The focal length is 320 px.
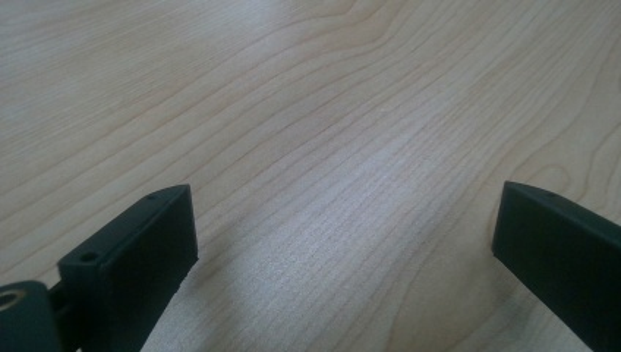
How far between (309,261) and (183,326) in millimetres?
42

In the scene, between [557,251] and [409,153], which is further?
[409,153]

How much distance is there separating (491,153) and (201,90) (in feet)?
0.397

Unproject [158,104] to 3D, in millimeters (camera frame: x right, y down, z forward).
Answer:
(-64, -30, 134)

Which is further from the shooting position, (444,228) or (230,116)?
(230,116)

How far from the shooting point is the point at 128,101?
0.135 metres

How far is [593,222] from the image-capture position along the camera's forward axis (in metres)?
0.063

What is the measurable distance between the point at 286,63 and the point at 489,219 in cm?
10.4

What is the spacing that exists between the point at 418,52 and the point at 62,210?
159 mm

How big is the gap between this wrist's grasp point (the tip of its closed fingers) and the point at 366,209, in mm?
11

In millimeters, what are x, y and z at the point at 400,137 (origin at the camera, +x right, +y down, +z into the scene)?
(36, -15, 124)

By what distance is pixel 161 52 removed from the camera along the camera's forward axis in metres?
0.149

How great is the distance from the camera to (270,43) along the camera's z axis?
0.150 m

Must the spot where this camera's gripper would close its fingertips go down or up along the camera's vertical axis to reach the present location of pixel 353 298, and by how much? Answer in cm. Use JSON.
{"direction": "down", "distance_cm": 3.1}

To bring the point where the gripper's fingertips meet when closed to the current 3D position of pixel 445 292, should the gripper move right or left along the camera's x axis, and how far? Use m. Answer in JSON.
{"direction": "right", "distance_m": 0.031}

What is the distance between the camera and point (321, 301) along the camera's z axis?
0.097 meters

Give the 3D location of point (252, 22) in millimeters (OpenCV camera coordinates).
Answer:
(-28, -76, 157)

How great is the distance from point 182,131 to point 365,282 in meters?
0.090

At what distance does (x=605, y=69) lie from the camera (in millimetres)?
138

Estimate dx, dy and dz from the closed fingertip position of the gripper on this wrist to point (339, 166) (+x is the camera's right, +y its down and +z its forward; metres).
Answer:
(0.000, -0.010, 0.006)

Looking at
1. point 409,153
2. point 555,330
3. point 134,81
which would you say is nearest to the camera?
point 555,330

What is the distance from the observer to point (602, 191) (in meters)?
0.112

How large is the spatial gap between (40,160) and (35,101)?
0.033 meters

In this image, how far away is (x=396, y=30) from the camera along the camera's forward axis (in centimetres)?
15.3

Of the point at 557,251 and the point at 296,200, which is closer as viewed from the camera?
the point at 557,251

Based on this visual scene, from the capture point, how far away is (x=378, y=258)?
0.337ft

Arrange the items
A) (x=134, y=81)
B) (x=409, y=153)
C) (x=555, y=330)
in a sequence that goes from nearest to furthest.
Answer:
(x=555, y=330)
(x=409, y=153)
(x=134, y=81)
